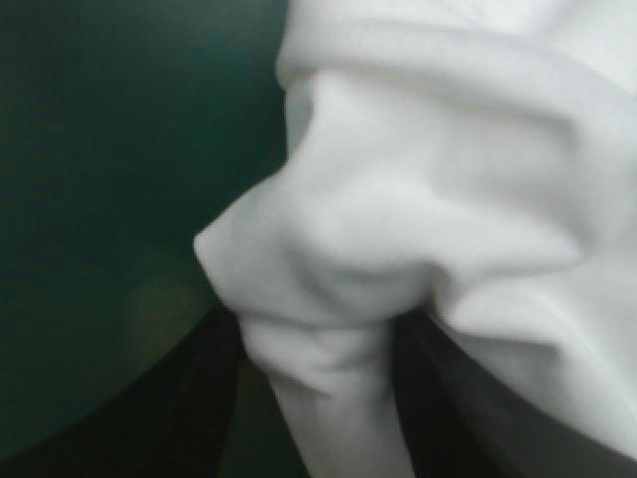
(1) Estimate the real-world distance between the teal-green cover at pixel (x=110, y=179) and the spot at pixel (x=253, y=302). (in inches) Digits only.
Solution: 1.9
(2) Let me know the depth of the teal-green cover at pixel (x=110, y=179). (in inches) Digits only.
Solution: 4.7
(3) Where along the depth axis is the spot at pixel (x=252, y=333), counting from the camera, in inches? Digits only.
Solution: 4.5
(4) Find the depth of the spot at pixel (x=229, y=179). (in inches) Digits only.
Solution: 4.7
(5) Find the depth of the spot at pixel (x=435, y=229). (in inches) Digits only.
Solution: 4.0
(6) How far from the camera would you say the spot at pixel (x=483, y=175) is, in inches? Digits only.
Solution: 4.0
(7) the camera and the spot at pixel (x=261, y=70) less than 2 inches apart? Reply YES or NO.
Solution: NO
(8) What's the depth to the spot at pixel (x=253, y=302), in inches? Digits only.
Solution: 4.3
